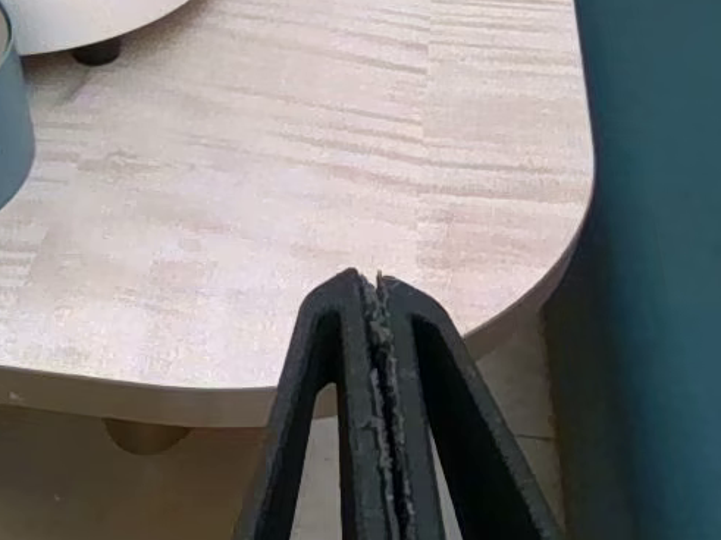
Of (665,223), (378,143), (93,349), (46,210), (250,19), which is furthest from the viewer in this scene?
(665,223)

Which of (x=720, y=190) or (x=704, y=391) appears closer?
(x=704, y=391)

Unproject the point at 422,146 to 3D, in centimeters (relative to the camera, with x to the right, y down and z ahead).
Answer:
(2.3, -5.0, 39.2)

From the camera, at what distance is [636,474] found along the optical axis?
0.716 meters

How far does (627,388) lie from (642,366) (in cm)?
2.1

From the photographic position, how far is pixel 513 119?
1.349 ft

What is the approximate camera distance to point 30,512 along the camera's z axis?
1054 millimetres

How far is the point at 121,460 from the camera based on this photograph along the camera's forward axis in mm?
1114

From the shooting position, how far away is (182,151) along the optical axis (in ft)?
1.230

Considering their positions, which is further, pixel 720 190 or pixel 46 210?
pixel 720 190

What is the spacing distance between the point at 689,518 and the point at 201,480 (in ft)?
2.019

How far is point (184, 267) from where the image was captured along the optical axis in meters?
0.329

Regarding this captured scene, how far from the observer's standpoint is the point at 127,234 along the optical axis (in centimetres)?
33.8

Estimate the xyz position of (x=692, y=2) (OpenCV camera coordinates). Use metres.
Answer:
(0.375, -0.304, 1.145)

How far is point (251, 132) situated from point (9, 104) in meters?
0.097

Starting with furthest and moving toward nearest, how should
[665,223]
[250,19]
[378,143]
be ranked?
[665,223]
[250,19]
[378,143]

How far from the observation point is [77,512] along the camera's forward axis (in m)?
1.060

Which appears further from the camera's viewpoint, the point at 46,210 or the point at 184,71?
the point at 184,71

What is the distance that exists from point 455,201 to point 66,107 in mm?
164

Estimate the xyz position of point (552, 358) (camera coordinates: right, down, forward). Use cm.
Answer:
(19.9, 9.5, 101.4)

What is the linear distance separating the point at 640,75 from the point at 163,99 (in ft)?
2.427

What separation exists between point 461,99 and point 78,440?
857 millimetres

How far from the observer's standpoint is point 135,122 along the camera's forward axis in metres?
0.387
